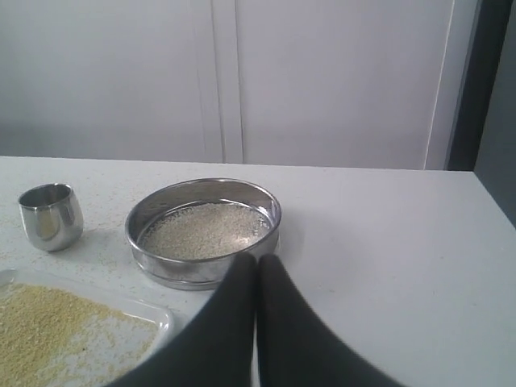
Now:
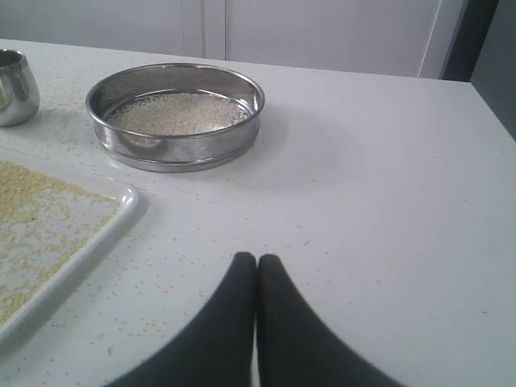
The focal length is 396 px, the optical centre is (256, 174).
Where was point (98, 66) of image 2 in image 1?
[132, 180]
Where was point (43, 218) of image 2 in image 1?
[92, 347]
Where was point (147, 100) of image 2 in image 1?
[177, 214]
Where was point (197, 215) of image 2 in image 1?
hidden
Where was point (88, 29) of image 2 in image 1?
[120, 138]
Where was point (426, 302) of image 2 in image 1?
out of view
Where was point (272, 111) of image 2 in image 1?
[288, 216]
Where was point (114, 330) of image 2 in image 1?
out of view
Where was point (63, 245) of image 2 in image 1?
[110, 375]
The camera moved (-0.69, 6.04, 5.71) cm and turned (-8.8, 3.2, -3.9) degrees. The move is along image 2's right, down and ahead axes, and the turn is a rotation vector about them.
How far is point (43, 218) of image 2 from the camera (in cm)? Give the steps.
Same point in image 1: (92, 347)
Lens distortion: small
With the camera's turn undone = (92, 347) rotated by (8.8, -3.2, 3.9) degrees = (65, 270)
Parallax in y = 270 − 218 = 52 px
Pixels from centre = 270 − 174 = 96 px
Depth = (focal length × move down − pixels from centre × move ahead) ÷ parallax = (396 × 6.04 − 96 × 5.71) ÷ 52 = (2391.84 − 548.16) ÷ 52 = 1843.68 ÷ 52 = 35.5 cm
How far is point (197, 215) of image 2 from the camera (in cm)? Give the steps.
Same point in image 1: hidden, so can't triangulate
Depth ≈ 37.4 cm
